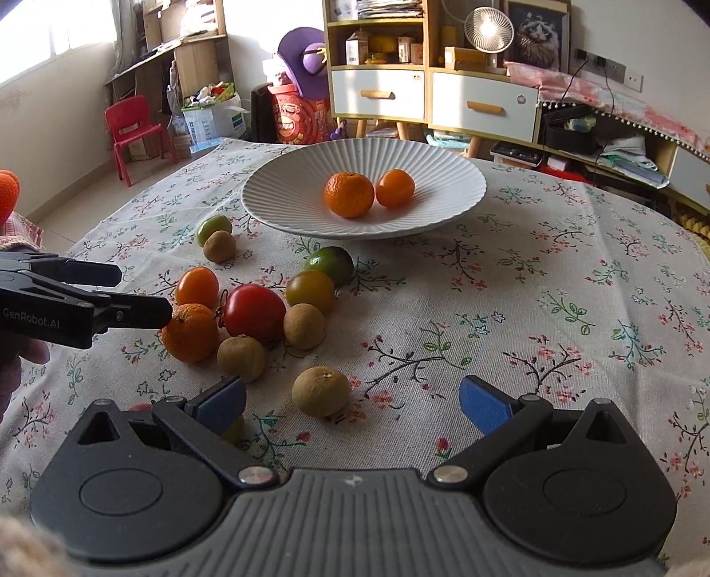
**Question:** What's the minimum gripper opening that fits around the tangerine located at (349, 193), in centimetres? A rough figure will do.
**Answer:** 4 cm

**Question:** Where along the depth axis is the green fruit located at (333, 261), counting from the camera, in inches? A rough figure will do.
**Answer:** 8 in

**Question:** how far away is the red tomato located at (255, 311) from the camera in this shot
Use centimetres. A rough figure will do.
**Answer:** 18 cm

